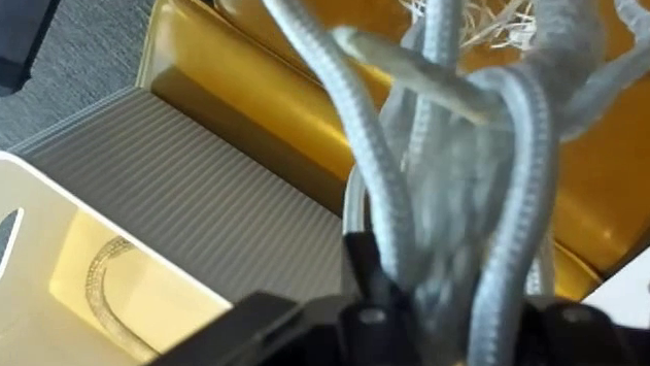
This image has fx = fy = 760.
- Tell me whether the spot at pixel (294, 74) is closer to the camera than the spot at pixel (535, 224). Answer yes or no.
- No.
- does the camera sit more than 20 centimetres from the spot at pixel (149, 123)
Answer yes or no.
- Yes.
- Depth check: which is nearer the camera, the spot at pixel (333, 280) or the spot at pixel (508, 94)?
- The spot at pixel (508, 94).
